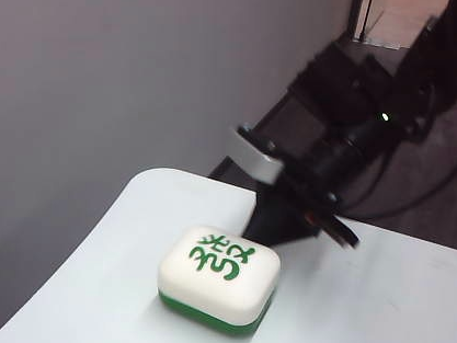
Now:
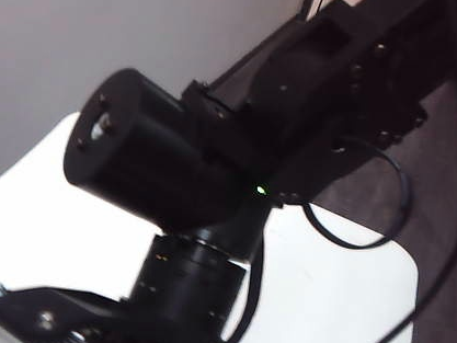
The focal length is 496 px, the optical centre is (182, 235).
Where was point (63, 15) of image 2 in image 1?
[117, 83]
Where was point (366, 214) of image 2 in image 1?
[451, 225]
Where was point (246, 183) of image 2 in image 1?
moved
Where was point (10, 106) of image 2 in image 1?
[79, 174]
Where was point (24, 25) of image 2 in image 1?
[84, 99]
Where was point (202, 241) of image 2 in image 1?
moved
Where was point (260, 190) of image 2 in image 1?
moved
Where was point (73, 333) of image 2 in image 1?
moved
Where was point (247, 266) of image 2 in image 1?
moved
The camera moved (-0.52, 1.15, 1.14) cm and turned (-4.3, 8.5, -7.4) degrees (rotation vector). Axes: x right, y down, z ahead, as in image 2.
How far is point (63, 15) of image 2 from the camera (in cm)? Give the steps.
In image 1: (117, 83)
Lens distortion: small
Without the rotation = (117, 83) rotated by (4.3, -8.5, 7.4) degrees = (61, 24)
Disparity in y = 24 - 15 = 9 px, too small to triangulate
Estimated depth ≈ 106.0 cm
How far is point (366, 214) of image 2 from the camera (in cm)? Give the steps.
In image 1: (451, 225)
Lens distortion: small
Without the rotation = (451, 225) rotated by (4.3, -8.5, 7.4) degrees = (364, 218)
Disparity in y = 218 - 214 = 4 px, too small to triangulate
Estimated depth ≈ 179.0 cm
